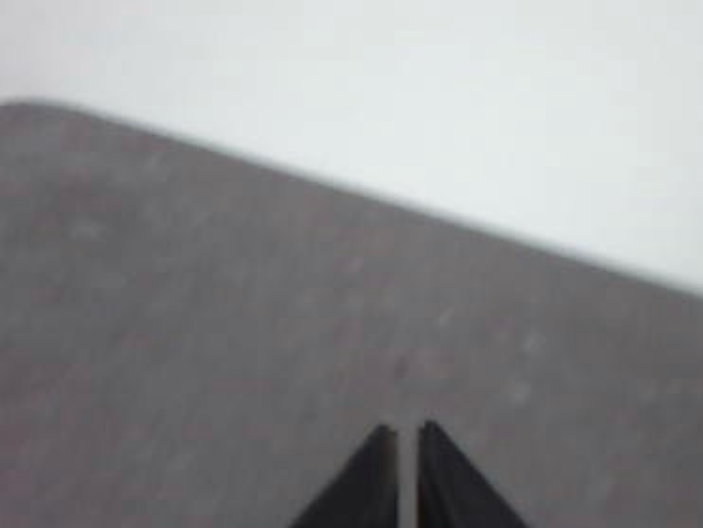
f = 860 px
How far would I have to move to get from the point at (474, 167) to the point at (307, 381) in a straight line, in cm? Straight line: 32.9 cm.
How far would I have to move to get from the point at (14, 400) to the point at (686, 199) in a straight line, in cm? Straight line: 57.3 cm.
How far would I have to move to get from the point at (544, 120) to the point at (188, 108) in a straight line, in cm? Straight line: 29.8 cm.
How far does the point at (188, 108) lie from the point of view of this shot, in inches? It's about 28.5 in away.
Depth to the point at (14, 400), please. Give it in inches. 15.4 in, roughly.
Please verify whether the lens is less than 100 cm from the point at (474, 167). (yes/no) Yes
